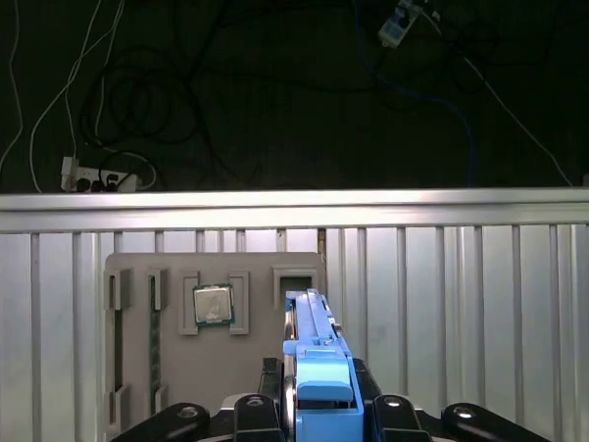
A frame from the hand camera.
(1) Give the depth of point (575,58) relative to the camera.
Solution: Close to 1277 millimeters.
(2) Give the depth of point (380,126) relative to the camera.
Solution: Close to 1242 millimeters.
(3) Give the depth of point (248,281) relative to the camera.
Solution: Close to 365 millimeters.
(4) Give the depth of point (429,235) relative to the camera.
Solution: Close to 391 millimeters.
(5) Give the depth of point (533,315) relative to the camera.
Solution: Close to 394 millimeters.
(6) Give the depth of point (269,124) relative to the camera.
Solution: Close to 1223 millimeters.
